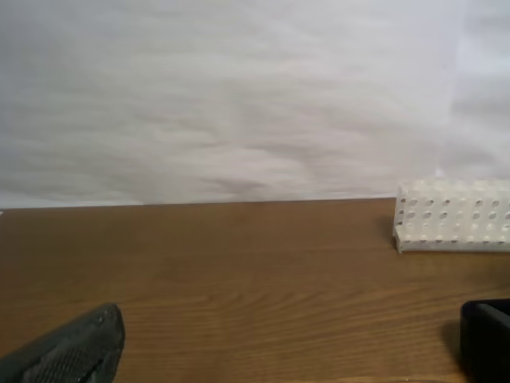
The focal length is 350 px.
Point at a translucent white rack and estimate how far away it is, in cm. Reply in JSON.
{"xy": [457, 215], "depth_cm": 48.0}
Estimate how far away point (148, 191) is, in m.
0.653
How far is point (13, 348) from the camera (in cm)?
35.7
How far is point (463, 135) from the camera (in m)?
0.625
